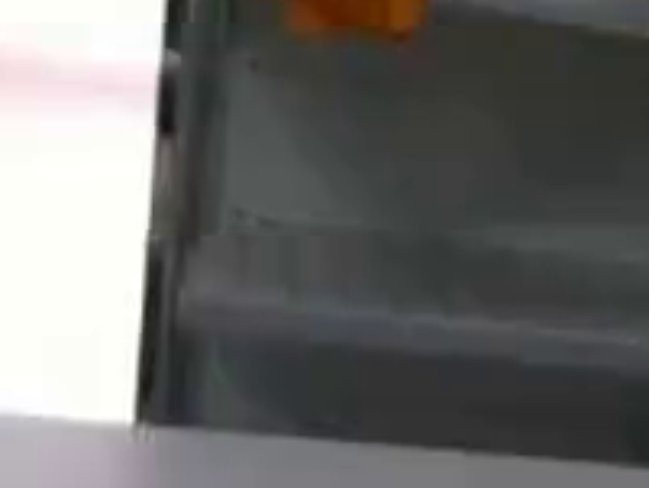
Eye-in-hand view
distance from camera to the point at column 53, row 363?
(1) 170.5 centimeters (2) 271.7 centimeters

(1)

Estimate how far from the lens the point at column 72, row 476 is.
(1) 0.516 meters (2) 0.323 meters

(1)

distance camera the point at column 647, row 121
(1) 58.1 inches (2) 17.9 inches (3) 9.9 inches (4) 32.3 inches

(1)

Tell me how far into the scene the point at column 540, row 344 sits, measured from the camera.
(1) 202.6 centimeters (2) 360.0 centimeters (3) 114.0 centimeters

(3)

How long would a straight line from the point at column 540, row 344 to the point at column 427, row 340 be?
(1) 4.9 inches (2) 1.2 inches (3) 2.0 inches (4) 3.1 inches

(1)

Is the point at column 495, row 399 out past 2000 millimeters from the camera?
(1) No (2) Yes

(1)

